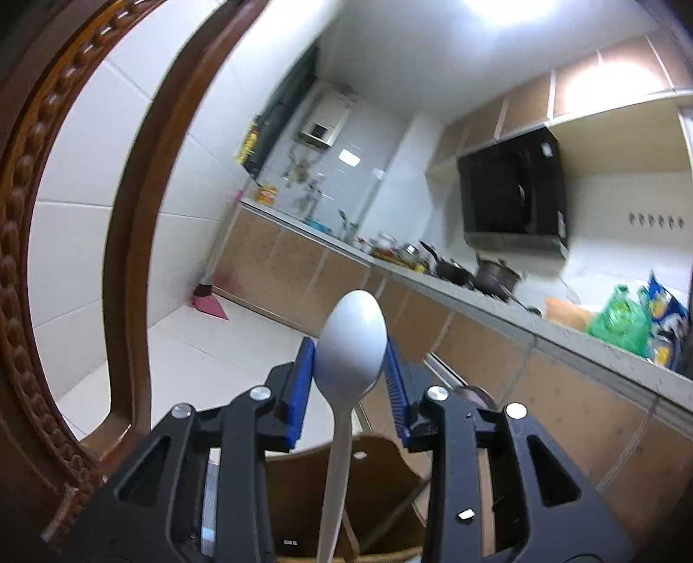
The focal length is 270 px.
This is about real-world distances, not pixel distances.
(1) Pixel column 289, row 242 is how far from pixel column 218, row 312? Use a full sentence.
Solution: Measured point to point, pixel column 218, row 312 and pixel column 289, row 242 are 0.75 m apart.
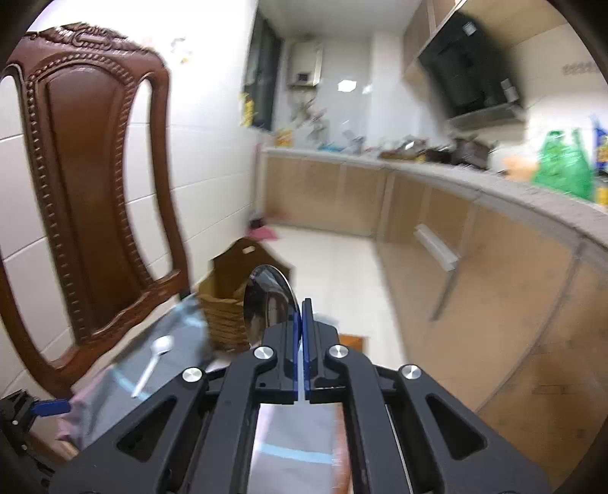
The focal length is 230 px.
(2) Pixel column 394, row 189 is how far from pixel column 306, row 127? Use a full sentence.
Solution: Measured point to point, pixel column 306, row 127 and pixel column 394, row 189 are 1.45 m apart.
